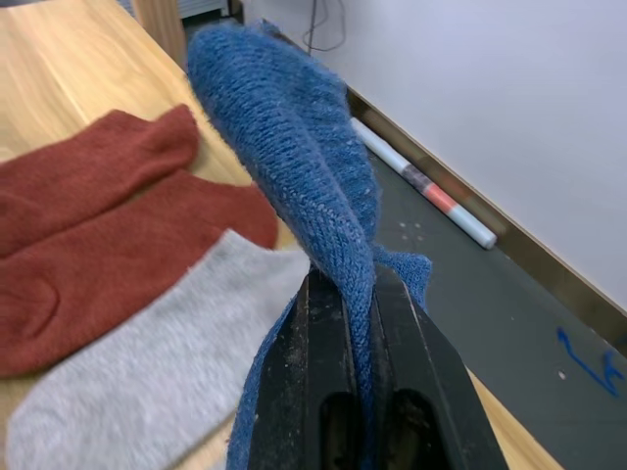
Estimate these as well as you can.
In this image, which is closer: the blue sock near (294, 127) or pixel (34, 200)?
The blue sock near (294, 127).
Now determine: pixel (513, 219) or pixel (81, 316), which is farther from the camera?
Pixel (513, 219).
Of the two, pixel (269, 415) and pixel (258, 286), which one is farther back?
Pixel (258, 286).
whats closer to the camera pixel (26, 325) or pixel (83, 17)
Pixel (26, 325).
